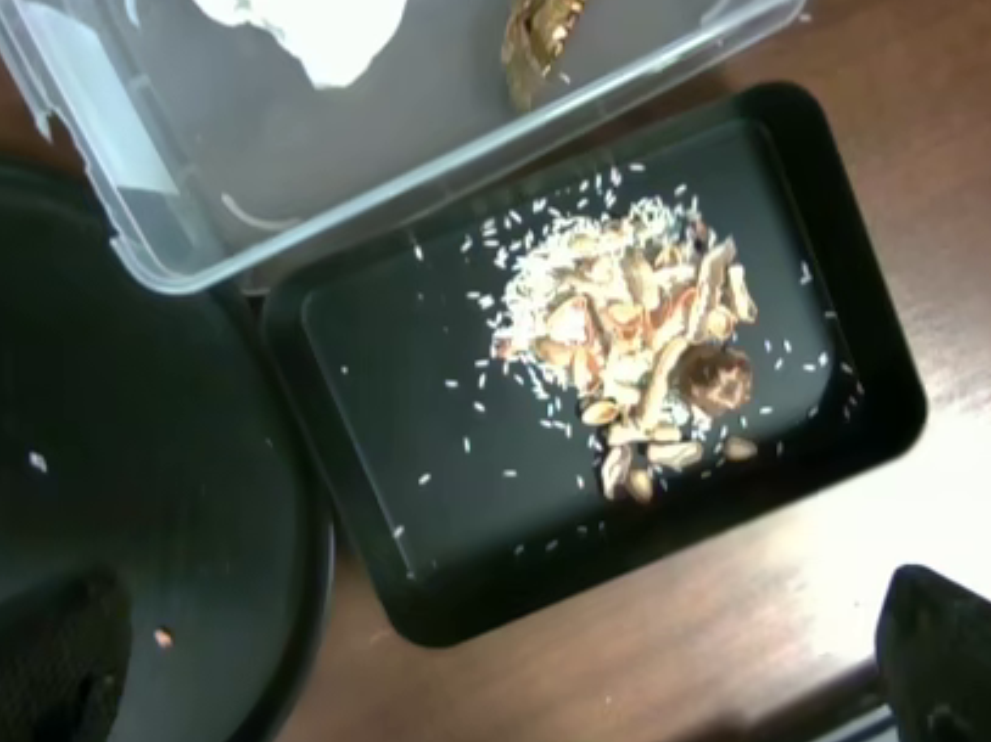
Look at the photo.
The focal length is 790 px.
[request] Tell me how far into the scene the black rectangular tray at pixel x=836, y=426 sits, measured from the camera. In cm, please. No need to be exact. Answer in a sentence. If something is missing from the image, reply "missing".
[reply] The black rectangular tray at pixel x=836, y=426 sits 40 cm from the camera.
